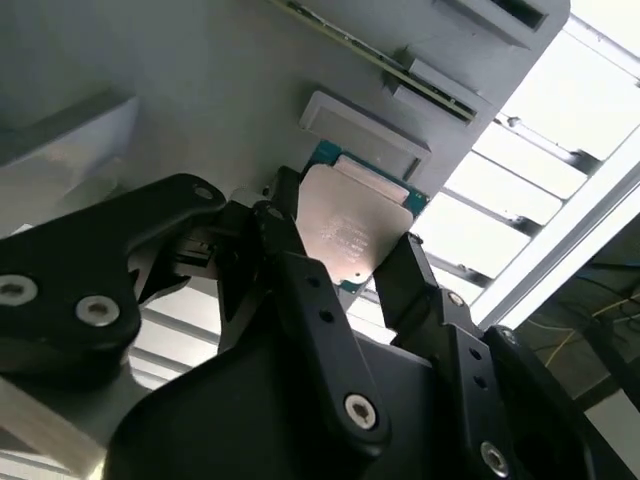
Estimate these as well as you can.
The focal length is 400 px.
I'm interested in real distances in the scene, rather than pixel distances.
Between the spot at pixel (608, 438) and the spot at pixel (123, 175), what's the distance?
It comes to 187.4 cm.

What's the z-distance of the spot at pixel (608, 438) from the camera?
144.4 cm from the camera.

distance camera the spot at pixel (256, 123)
The depth is 17.8 cm.

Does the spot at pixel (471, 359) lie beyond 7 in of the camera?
No.

